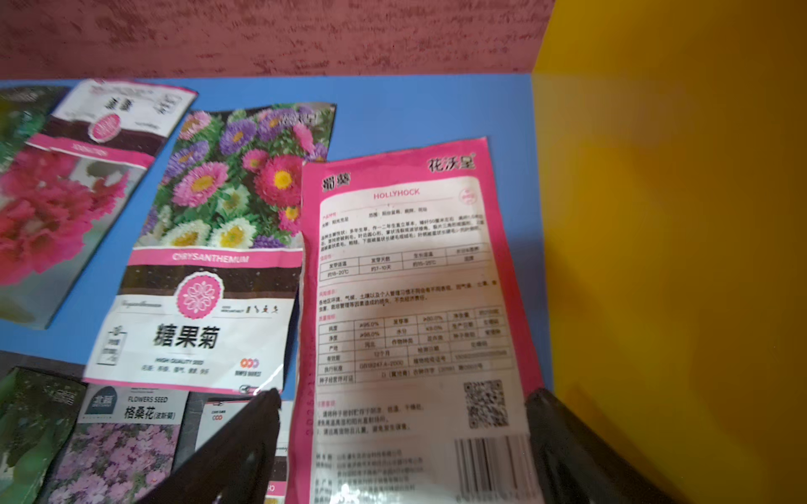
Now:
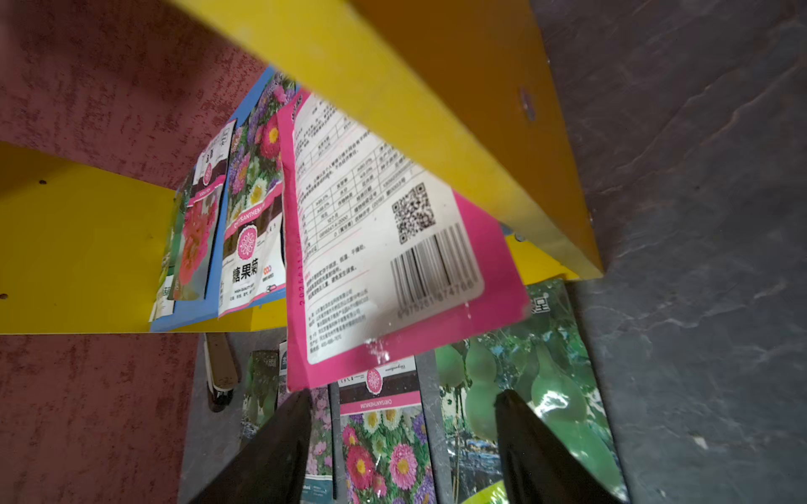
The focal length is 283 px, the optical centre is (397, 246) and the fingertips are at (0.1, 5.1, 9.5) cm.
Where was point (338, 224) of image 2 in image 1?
[389, 365]
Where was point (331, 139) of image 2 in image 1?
[393, 263]
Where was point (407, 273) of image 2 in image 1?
[474, 461]
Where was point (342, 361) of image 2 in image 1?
out of view
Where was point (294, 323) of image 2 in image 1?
[297, 456]
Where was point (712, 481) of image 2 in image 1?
out of view
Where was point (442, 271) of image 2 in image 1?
[511, 474]
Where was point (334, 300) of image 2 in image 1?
[373, 454]
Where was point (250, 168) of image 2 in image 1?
[226, 192]
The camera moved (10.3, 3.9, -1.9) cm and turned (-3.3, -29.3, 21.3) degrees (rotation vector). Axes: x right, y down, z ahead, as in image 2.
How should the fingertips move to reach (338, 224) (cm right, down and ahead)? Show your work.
Match in image 1: (389, 365)
Lens distortion: small
With the camera's turn undone = (389, 365) rotated by (3.3, 29.3, -21.3) degrees = (591, 329)
Parallax in x = 591 - 338 = 253 px
Pixels from centre = 591 - 397 = 194 px
Depth = (focal length · move right - pixels from centre · move ahead) / parallax = (283 · 10.3 - 194 · (-1.9)) / 253 = (2914.9 - (-368.6)) / 253 = 3283.5 / 253 = 13.0 cm
Right of the camera = (x - centre x) · depth / focal length = (338 - 397) · 13.0 / 283 = -2.7 cm
Down from the camera = (y - centre y) · depth / focal length = (224 - 246) · 13.0 / 283 = -1.0 cm
From the fingertips = (right, down, depth) - fingertips = (-2.7, -1.0, 13.0) - (0.1, 5.1, 9.5) = (-2.8, -6.1, 3.5) cm
Between the fingers? no
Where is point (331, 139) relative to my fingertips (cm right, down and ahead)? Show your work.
Match in image 1: (393, 263)
Lens distortion: small
With the camera's turn undone = (393, 263) rotated by (3.3, 29.3, -21.3) degrees = (551, 219)
Parallax in x = 551 - 331 = 220 px
Pixels from centre = 551 - 397 = 154 px
Depth = (focal length · move right - pixels from centre · move ahead) / parallax = (283 · 10.3 - 154 · (-1.9)) / 220 = (2914.9 - (-292.6)) / 220 = 3207.5 / 220 = 14.6 cm
Right of the camera ≈ -3.4 cm
Down from the camera ≈ -5.1 cm
From the fingertips = (right, down, depth) - fingertips = (-3.4, -5.1, 14.6) - (0.1, 5.1, 9.5) = (-3.5, -10.2, 5.1) cm
Between the fingers? no
